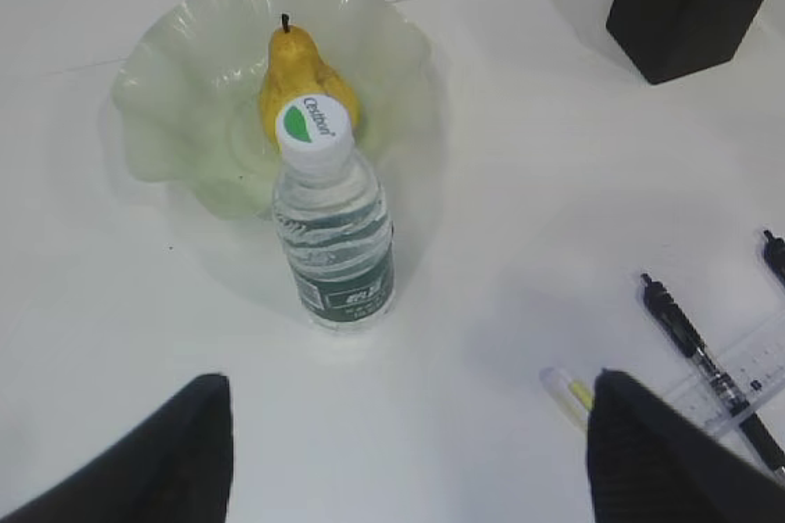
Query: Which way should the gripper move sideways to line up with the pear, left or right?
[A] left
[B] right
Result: [A] left
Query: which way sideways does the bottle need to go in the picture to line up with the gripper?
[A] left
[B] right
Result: [B] right
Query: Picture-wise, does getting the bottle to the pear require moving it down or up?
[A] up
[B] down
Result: [A] up
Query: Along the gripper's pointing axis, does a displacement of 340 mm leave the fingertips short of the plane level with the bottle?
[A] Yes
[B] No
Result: [B] No
